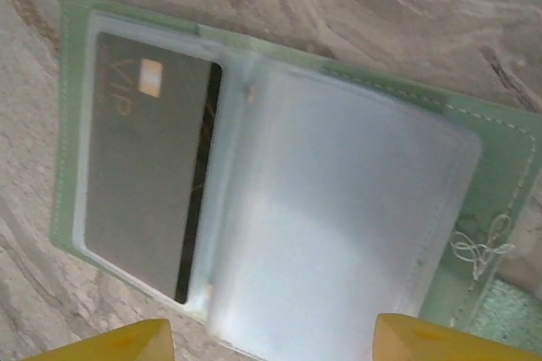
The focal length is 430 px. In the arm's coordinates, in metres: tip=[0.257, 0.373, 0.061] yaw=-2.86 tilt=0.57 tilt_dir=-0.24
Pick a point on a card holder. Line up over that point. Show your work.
Card holder: pixel (289, 219)
Where the gripper would land: (340, 270)
Gap right in the image ≈ -0.018 m
Gap up in the image ≈ 0.014 m
Image right, in the arm's axes = (cos(yaw), sin(yaw)) = (cos(-2.86), sin(-2.86)) = (-0.961, -0.278)
Image up, in the arm's axes = (-sin(yaw), cos(yaw)) = (0.278, -0.961)
Move = gap right · image right + gap up · image up = -0.018 · (-0.961, -0.278) + 0.014 · (0.278, -0.961) = (0.021, -0.008) m
Target = tip + move = (0.257, 0.373) + (0.021, -0.008) = (0.278, 0.365) m
Length of the move = √(0.021² + (-0.008)²) = 0.022 m
Lined up before the move (within 0.02 m)? 0.022 ≥ 0.02, so no
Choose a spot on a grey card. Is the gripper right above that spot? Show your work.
Grey card: pixel (141, 170)
Where the gripper would land: (340, 270)
Gap right in the image ≈ -0.079 m
Gap up in the image ≈ 0.026 m
Image right, in the arm's axes = (cos(yaw), sin(yaw)) = (cos(-2.86), sin(-2.86)) = (-0.961, -0.278)
Image up, in the arm's axes = (-sin(yaw), cos(yaw)) = (0.278, -0.961)
Move = gap right · image right + gap up · image up = -0.079 · (-0.961, -0.278) + 0.026 · (0.278, -0.961) = (0.083, -0.003) m
Target = tip + move = (0.257, 0.373) + (0.083, -0.003) = (0.340, 0.370) m
Length of the move = √(0.083² + (-0.003)²) = 0.083 m
Lined up (within 0.02 m)? 0.083 ≥ 0.02, so no
